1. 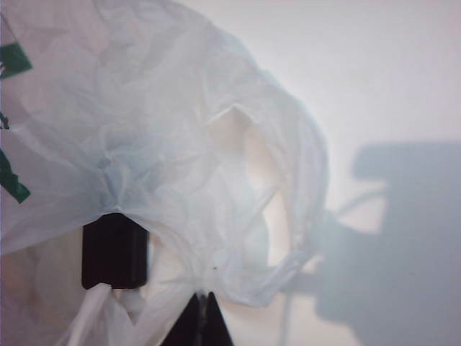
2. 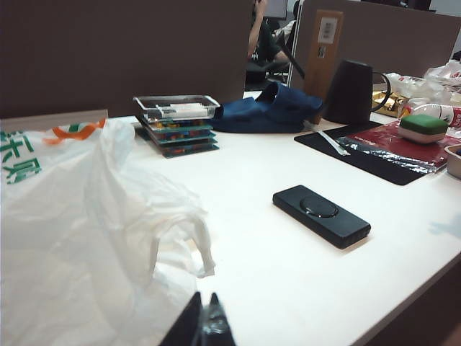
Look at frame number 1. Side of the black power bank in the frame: left.
